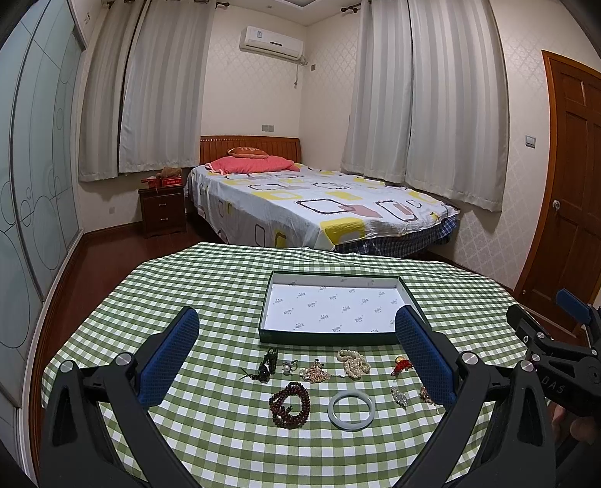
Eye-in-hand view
Prompt: How far are point [381, 61] and point [348, 161] from each other (m)? A rough figure will do. Return JSON.
Response: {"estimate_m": 1.2}

Prompt: Please tell me the depth of point [128, 189] as seen from the camera. Answer in m. A rough figure will do. Return JSON.
Response: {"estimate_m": 2.0}

Prompt: When you look at this picture and think about how far things are from the camera, which would you say is nearer, point [348, 161] or point [471, 102]? Return JSON.
Response: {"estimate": "point [471, 102]"}

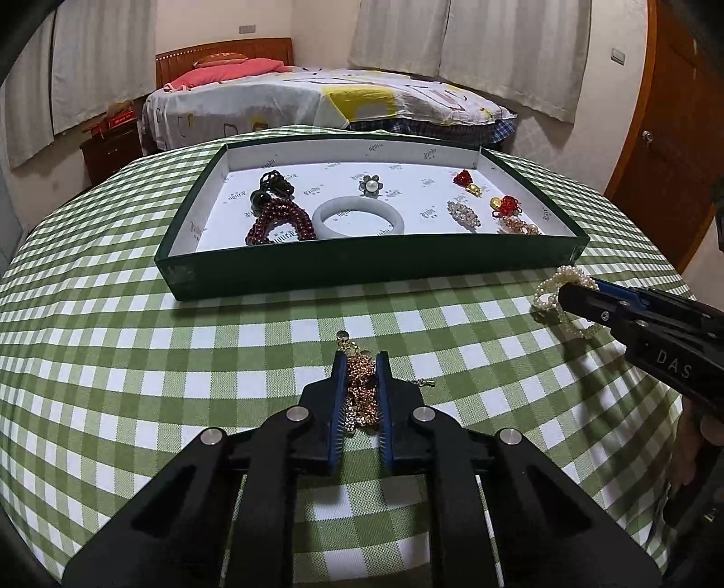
Prompt: How far are point [299, 233] and point [279, 385] from each other (m)? A rough figure will do. Return JSON.
Response: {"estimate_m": 0.1}

Prompt: Please tell me the depth of point [487, 84] as seen from the camera. Answer in m. A rough figure will do. Return JSON.
Response: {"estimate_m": 1.2}

